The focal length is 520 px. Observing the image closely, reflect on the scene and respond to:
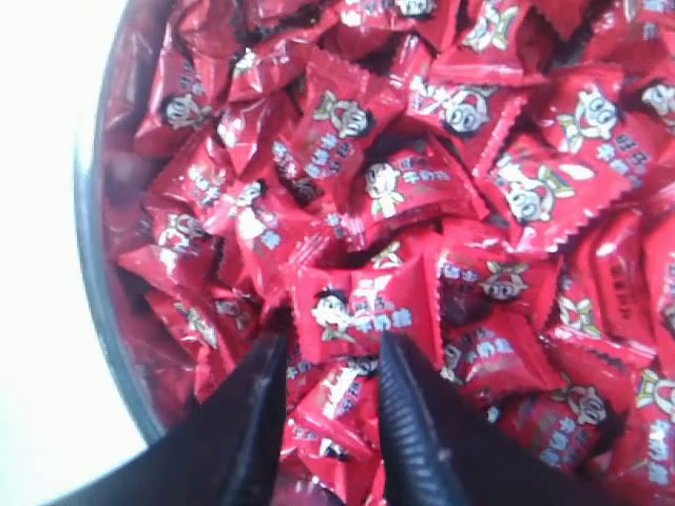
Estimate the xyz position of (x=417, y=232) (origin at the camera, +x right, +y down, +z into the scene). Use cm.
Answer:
(2.3, 0.1, 14.7)

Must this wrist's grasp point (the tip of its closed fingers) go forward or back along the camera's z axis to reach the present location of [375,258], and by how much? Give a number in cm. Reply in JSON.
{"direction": "forward", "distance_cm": 2.8}

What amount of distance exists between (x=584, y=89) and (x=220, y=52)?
9.8 cm

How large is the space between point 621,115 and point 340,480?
12.6 centimetres

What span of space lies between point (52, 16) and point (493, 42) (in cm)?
18.1

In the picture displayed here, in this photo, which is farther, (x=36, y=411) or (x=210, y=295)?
(x=36, y=411)

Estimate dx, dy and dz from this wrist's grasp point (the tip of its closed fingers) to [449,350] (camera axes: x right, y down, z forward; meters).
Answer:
(0.030, -0.001, 0.015)

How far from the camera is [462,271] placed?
0.462 ft

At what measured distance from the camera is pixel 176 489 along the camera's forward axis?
61 mm

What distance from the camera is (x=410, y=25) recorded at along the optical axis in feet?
0.470

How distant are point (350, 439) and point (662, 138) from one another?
0.376 feet

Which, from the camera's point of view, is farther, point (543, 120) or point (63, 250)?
point (63, 250)

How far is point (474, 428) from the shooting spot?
78mm

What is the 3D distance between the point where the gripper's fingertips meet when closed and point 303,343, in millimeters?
27

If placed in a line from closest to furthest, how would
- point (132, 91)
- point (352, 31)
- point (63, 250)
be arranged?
point (352, 31) → point (132, 91) → point (63, 250)

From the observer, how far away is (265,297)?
0.500 ft

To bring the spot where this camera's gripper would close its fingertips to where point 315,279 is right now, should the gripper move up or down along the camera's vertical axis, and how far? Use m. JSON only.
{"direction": "up", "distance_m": 0.019}

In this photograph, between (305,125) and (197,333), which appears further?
(197,333)

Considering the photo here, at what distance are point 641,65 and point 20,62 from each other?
0.754ft

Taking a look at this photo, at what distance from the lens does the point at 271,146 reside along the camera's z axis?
0.530 feet

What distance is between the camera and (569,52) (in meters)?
0.131

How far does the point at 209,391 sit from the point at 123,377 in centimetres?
2.7

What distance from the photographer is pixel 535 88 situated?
133 mm

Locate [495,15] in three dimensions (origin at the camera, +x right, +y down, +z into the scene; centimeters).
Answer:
(3.9, -5.2, 12.8)

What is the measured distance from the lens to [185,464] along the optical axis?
6.8cm

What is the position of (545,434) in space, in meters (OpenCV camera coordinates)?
(0.053, 0.051, 0.132)

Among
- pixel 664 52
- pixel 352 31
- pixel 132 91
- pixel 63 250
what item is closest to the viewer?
pixel 664 52
